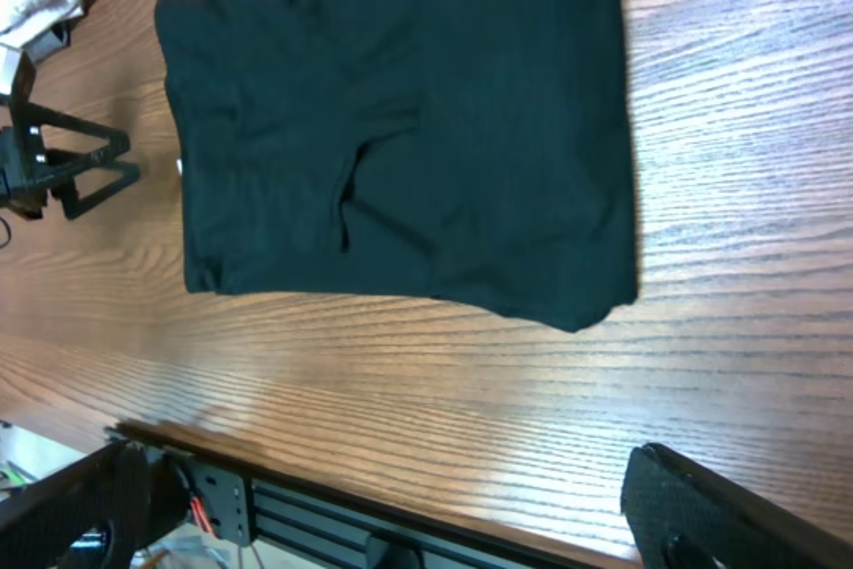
My fingers reach the black fabric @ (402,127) once I move 0.9 centimetres to the right, 2.4 centimetres up and 27.5 centimetres forward.
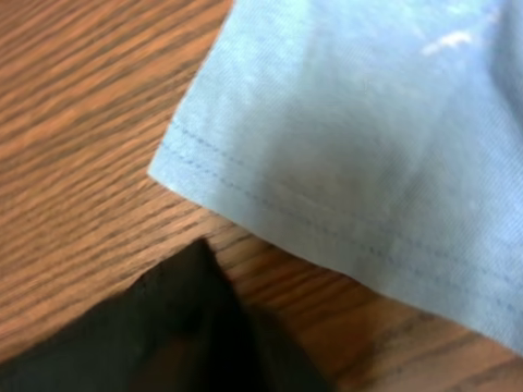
My fingers reach the black fabric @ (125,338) once I move 3.0 centimetres to the left, 1.0 centimetres down and 0.4 centimetres forward.
